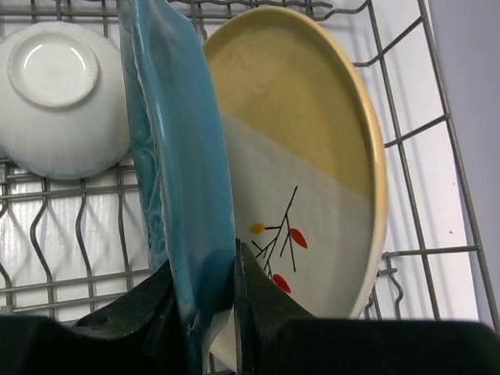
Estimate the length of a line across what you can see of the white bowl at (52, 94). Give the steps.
Real size: about 10.7 cm
Edges: (44, 22), (60, 179)
Size in pixels = sqrt((60 - 44)^2 + (179 - 22)^2) = 158 px
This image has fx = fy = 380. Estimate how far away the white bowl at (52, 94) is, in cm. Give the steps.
Distance = focal length * real size / size in pixels = 380 * 10.7 / 158 = 25.7 cm
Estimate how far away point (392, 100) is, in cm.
35.9
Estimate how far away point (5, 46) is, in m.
0.24
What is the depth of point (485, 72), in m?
0.37
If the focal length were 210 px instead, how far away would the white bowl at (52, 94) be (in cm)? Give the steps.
Distance = focal length * real size / size in pixels = 210 * 10.7 / 158 = 14.2 cm
